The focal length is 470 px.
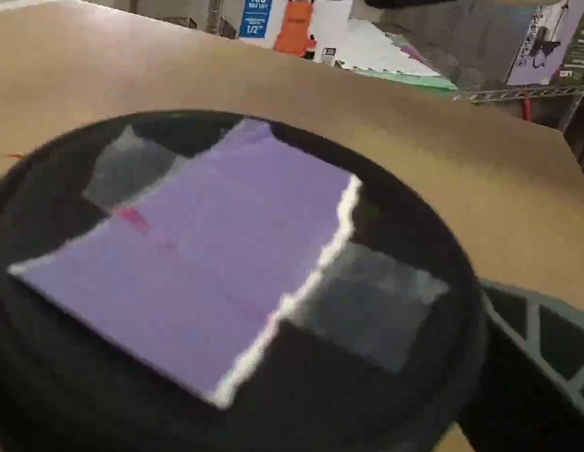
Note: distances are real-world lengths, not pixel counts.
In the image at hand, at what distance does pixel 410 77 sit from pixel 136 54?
25.45 inches

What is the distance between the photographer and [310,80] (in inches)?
13.72

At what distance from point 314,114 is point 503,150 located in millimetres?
133

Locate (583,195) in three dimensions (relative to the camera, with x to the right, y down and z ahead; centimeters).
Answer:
(18.4, -1.6, 29.4)

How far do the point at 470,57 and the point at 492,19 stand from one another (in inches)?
4.21

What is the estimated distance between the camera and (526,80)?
1.100 meters

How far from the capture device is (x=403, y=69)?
874 mm

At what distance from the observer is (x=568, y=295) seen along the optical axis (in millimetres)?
207

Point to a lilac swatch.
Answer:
[198, 271]

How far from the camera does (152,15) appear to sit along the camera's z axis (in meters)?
0.949

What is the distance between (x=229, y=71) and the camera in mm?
327

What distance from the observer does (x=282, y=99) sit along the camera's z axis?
306 mm

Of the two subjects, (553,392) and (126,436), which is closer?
(126,436)

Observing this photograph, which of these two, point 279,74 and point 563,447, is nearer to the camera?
point 563,447

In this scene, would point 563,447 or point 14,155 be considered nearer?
point 563,447

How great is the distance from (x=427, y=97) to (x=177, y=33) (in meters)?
0.217

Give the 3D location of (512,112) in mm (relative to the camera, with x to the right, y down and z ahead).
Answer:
(569, -277, 1178)

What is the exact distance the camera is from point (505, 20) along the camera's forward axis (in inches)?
40.45
